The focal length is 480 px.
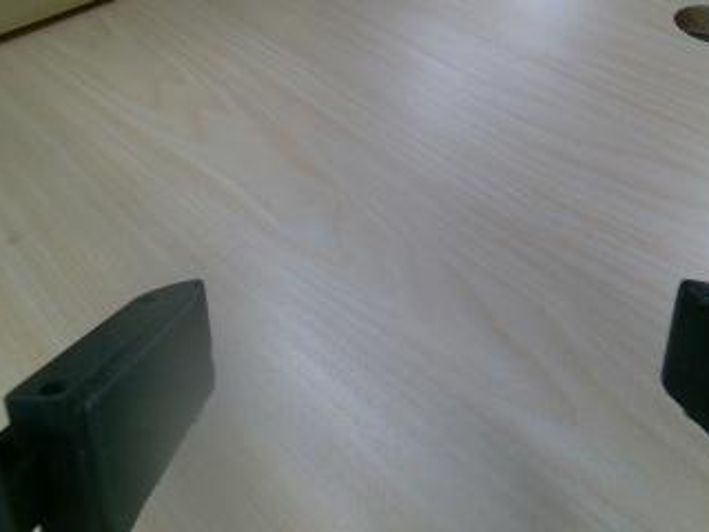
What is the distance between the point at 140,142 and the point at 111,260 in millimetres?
71

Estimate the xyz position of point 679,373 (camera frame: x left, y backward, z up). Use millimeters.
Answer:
(-61, -85, -20)

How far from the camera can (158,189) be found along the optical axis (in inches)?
8.57

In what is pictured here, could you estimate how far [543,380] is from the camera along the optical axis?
15.1 centimetres

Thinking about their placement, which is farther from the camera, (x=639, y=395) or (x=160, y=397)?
(x=639, y=395)

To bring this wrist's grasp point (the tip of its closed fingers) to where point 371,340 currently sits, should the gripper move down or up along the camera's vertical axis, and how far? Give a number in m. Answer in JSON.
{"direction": "down", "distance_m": 0.019}

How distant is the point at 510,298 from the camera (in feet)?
0.560

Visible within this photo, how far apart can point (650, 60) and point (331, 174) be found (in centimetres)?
19.3

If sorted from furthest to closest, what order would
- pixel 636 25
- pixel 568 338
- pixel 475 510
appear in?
pixel 636 25
pixel 568 338
pixel 475 510

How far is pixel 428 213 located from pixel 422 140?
0.046m

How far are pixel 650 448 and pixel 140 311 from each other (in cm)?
14.2

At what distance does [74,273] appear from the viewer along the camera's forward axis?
0.193m

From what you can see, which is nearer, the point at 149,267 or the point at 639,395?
the point at 639,395

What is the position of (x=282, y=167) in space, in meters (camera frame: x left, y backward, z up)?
(0.032, -0.221, 0.045)

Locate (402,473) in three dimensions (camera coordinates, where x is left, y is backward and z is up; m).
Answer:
(-0.014, -0.139, -0.060)

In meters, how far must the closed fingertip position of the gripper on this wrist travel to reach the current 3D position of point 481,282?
0.070

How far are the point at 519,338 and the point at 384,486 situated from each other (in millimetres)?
66

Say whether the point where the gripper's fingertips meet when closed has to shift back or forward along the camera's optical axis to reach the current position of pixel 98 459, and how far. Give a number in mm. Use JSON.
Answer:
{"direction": "back", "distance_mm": 50}

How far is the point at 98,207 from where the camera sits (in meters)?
0.214

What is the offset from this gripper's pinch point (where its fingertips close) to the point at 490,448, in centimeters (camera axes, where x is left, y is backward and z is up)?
(-2.3, -2.9, -4.8)

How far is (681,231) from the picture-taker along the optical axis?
0.183 metres

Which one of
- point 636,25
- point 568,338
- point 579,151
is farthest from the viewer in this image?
point 636,25

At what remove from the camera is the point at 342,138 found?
9.05 inches

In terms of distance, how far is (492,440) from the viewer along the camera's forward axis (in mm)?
142

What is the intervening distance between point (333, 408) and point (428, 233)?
79 mm

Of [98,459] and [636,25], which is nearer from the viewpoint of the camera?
[98,459]

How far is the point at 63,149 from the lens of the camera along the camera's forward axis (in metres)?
0.239
